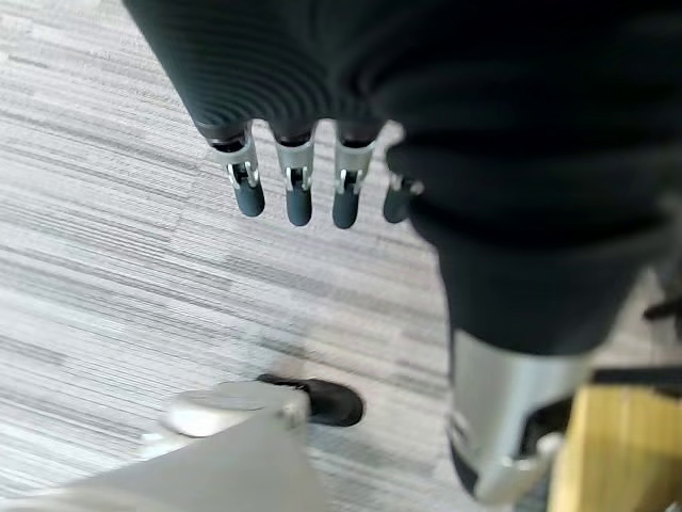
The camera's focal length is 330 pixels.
### From the viewpoint of this shot, is the spot at pixel 10,389 under 43 inches away? Return a boolean.
True

### Does the spot at pixel 150,107 sit beyond the 50 inches mark from the camera? Return a boolean.
False

### Which one is more distant from the lens: the spot at pixel 326,413 or the spot at pixel 445,160?
The spot at pixel 326,413.

